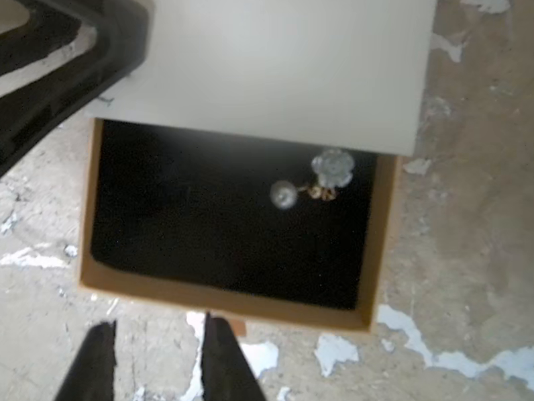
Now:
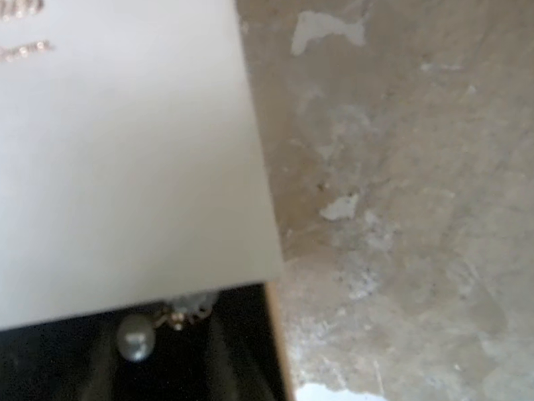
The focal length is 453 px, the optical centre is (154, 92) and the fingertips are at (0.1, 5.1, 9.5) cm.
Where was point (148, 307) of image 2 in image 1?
[302, 171]
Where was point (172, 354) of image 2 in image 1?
[301, 215]
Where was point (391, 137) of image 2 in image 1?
[461, 127]
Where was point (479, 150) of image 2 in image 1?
[514, 152]
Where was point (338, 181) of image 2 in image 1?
[420, 147]
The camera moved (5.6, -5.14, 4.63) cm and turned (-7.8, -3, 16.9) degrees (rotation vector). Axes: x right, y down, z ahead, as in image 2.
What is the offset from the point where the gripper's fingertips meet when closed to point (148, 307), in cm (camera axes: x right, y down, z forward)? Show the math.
Match in image 1: (302, 171)
Lens distortion: small
Corrected for the turn = (302, 171) rotated by (7.8, 3, -16.9) degrees = (335, 60)
Shift in y = 60 - 307 = -247 px
Pixels from centre = 60 - 92 = -32 px
Depth = (focal length * move down - pixels from centre * move ahead) / shift = (453 * (-5.14) - (-32) * 4.63) / (-247) = (-2328.42 - (-148.16)) / (-247) = -2180.26 / (-247) = 8.8 cm
Right of the camera ~ -0.1 cm
Down from the camera ~ 3.9 cm
From the fingertips = (right, down, depth) - fingertips = (-0.1, 3.9, 8.8) - (0.1, 5.1, 9.5) = (-0.2, -1.2, -0.7) cm
Between the fingers? maybe
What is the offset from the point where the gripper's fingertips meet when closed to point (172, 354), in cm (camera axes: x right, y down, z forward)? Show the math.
Match in image 1: (301, 215)
Lens distortion: small
Corrected for the turn = (301, 215) rotated by (7.8, 3, -16.9) degrees = (345, 102)
Shift in y = 102 - 354 = -252 px
Pixels from centre = 102 - 92 = 10 px
Depth = (focal length * move down - pixels from centre * move ahead) / shift = (453 * (-5.14) - 10 * 4.63) / (-252) = (-2328.42 - 46.3) / (-252) = -2374.72 / (-252) = 9.4 cm
Right of the camera ~ 0.4 cm
Down from the camera ~ 5.1 cm
From the fingertips = (right, down, depth) - fingertips = (0.4, 5.1, 9.4) - (0.1, 5.1, 9.5) = (0.3, 0.0, -0.1) cm
Between the fingers? yes
